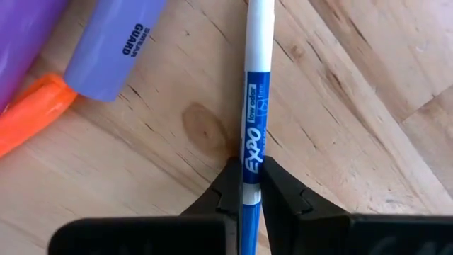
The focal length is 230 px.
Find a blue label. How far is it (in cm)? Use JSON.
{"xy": [258, 78], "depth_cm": 8.4}
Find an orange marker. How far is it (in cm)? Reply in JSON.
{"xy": [39, 105], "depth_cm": 8.5}
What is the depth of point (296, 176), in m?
0.110
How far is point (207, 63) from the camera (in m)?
0.087
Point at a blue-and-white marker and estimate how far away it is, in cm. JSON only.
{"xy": [260, 16], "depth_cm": 7.8}
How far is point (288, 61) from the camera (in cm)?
8.9
